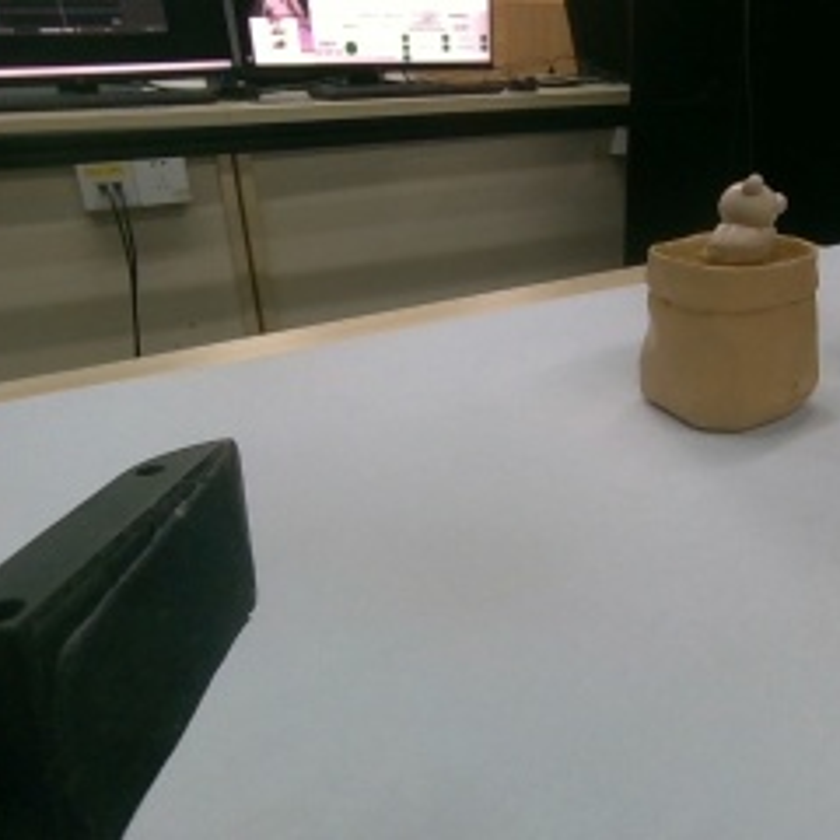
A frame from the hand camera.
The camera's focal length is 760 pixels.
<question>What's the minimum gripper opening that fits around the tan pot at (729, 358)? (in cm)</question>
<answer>7.7</answer>
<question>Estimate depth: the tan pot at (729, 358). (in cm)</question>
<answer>33.0</answer>
